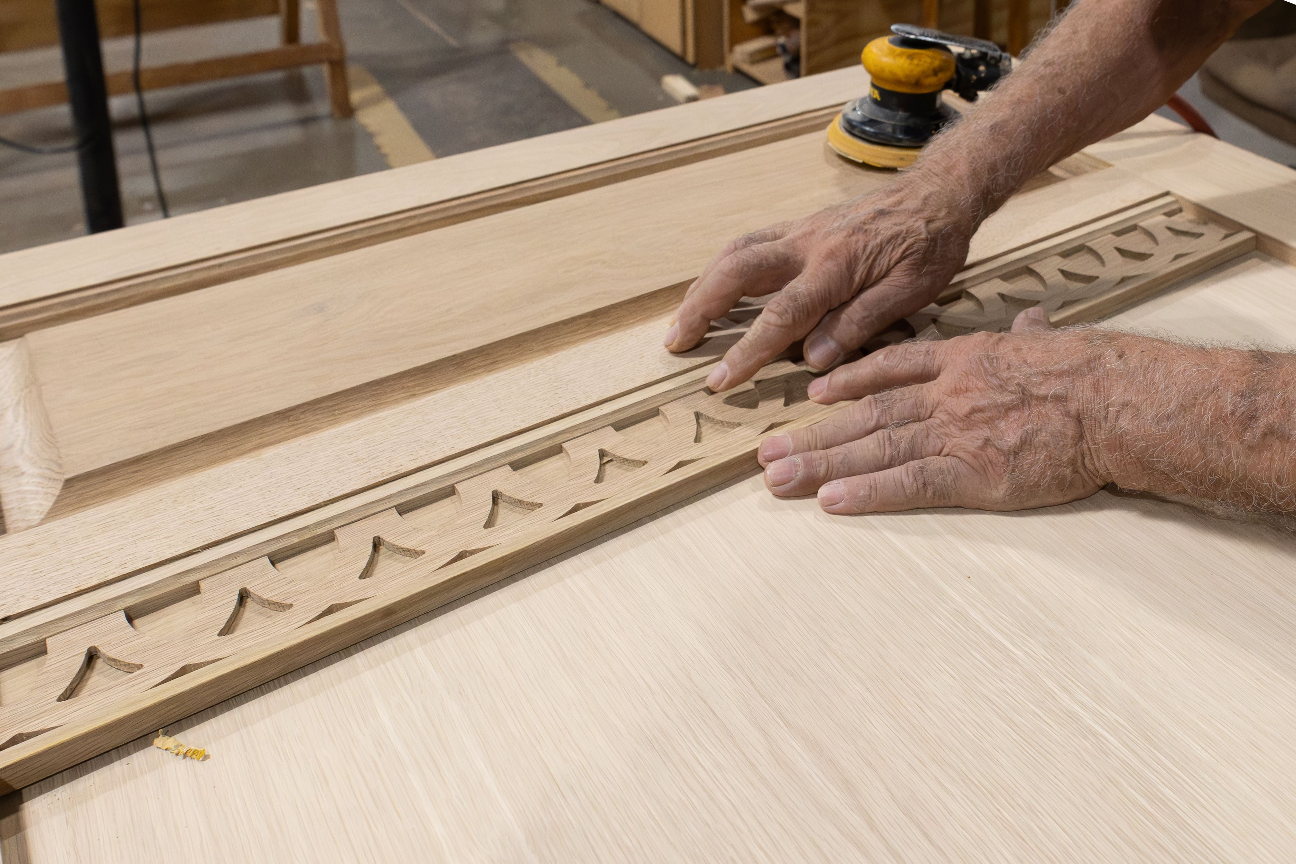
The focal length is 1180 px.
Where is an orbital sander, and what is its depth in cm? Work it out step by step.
Location: (913, 92)
Endpoints: (837, 152), (982, 39)
Span in the image = sqrt((982 - 837)^2 + (152 - 39)^2) = 184 px
Physical span ≈ 17.0 cm
Depth = focal length * physical span / span in the image = 1180 * 17.0 / 184 = 109.0 cm
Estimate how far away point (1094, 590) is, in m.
0.724
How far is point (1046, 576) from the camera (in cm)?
73.3
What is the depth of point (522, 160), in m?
1.094
